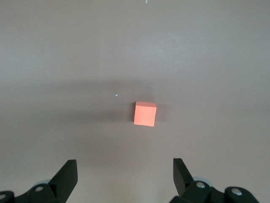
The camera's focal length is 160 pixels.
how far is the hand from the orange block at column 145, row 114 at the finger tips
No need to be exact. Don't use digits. Thirty-three centimetres.
